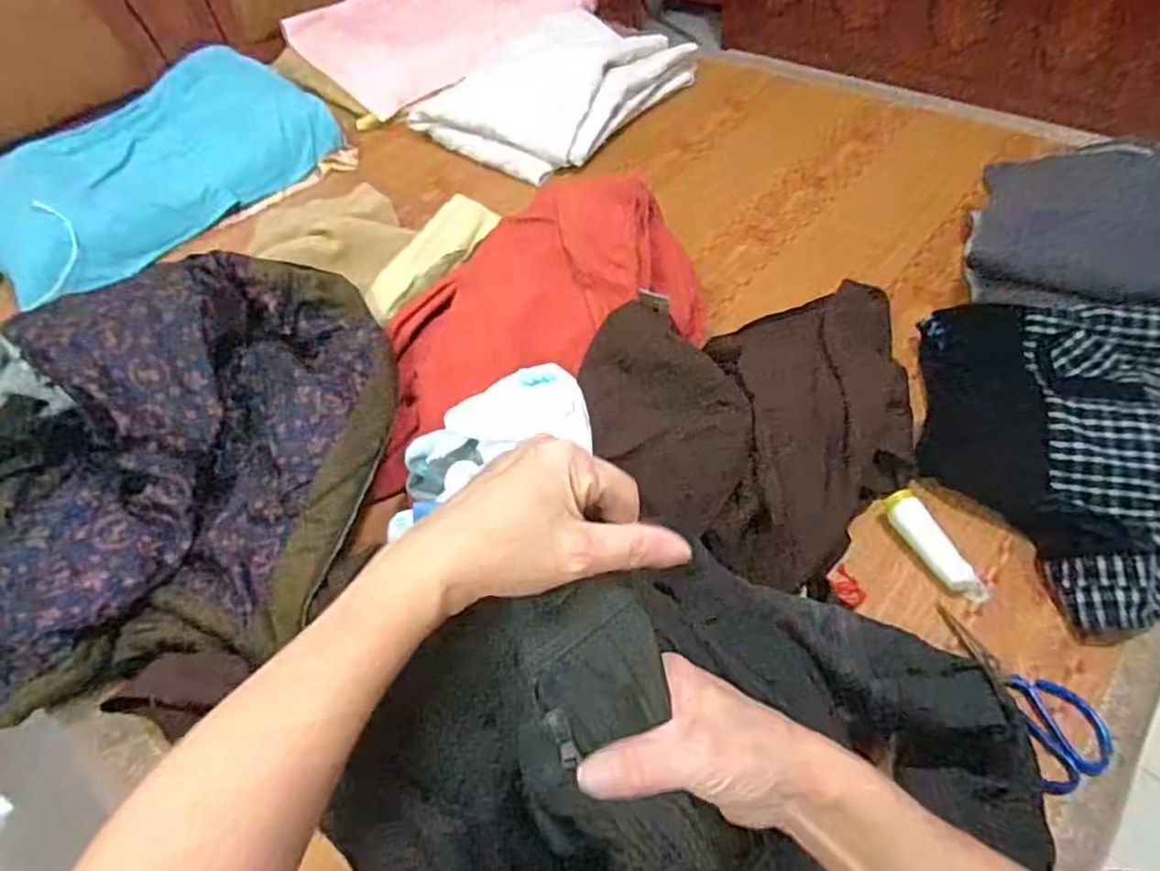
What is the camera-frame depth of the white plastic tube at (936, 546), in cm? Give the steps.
Opposite edges: (892, 493), (976, 603)
Real span parallel to the image plane ≈ 15.6 cm
Span in pixels = √((976 - 892)² + (603 - 493)²) = 138 px
Focal length ≈ 710 px
Distance = focal length × real span / span in pixels = 710 × 15.6 / 138 = 80.3 cm
